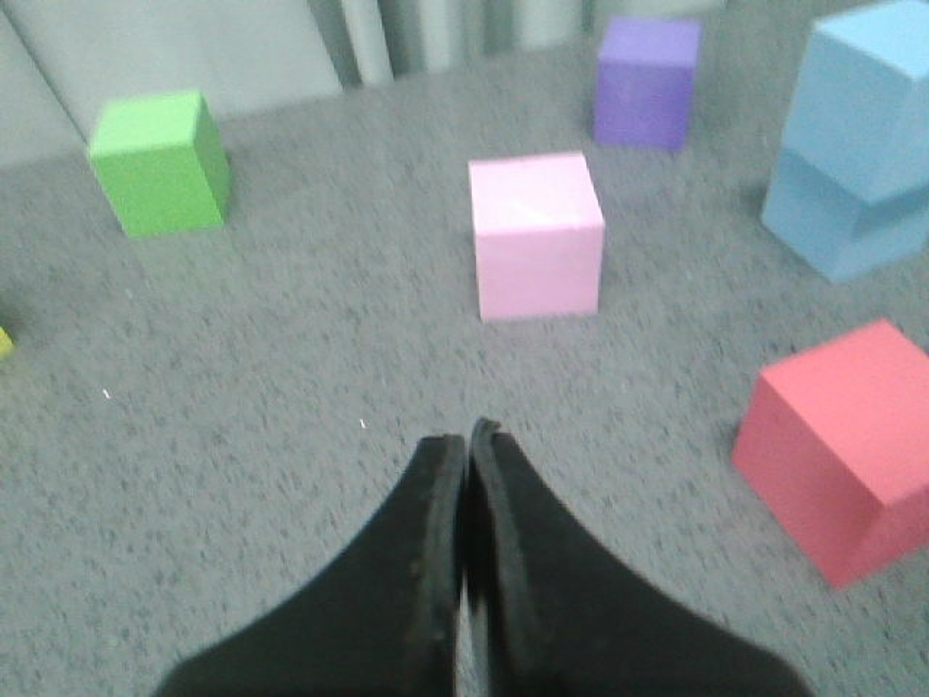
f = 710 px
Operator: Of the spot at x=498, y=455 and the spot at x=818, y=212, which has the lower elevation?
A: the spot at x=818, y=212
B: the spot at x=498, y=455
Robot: A: the spot at x=818, y=212
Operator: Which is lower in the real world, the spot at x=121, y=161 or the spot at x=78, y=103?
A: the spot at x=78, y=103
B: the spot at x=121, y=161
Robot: A: the spot at x=78, y=103
